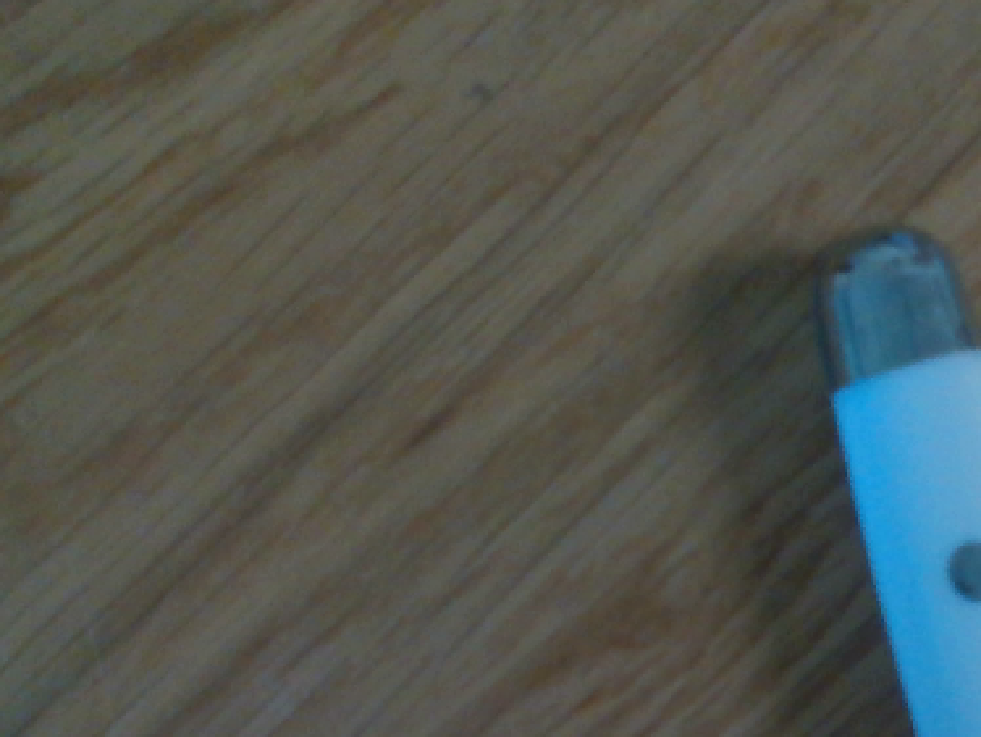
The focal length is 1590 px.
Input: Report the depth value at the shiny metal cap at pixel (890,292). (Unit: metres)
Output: 0.14 m
